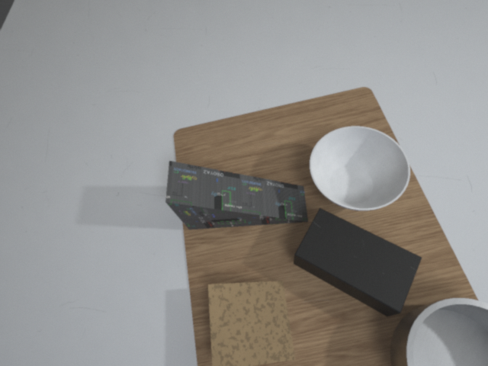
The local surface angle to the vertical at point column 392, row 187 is 29 deg.
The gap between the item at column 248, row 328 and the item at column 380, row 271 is 0.02 m.
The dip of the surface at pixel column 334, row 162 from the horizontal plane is 55 deg.
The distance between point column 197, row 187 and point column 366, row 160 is 0.18 m.
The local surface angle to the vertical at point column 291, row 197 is 59 deg.
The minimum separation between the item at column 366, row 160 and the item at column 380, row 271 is 0.01 m.
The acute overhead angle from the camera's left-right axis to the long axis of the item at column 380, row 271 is 32 deg.
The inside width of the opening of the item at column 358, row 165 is 0.09 m.
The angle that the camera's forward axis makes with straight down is 28 deg.
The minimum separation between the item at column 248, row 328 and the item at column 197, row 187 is 0.06 m.
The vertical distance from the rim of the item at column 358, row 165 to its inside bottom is 0.04 m.
